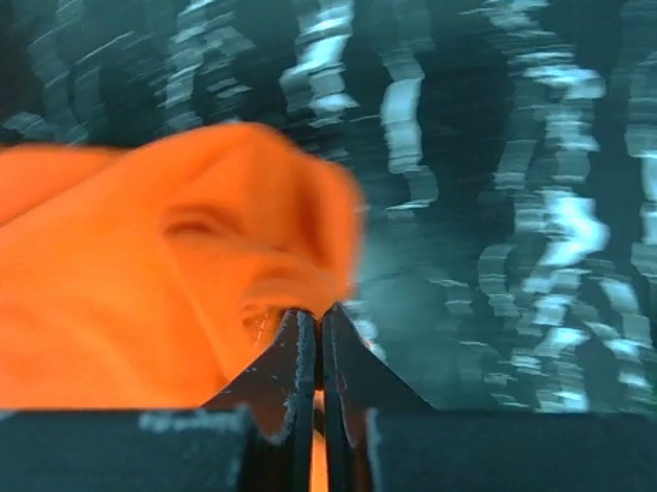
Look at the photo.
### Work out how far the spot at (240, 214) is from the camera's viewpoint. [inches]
The camera is 10.1 in from the spot at (240, 214).

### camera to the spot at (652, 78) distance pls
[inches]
Somewhere near 11.7 in.

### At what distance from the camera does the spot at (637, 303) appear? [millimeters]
Around 310 mm.

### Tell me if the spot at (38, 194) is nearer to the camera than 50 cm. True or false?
true

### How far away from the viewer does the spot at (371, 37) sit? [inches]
Depth: 11.4 in.

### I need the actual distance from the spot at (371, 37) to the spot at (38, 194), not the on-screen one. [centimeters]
Approximately 18.9 cm.

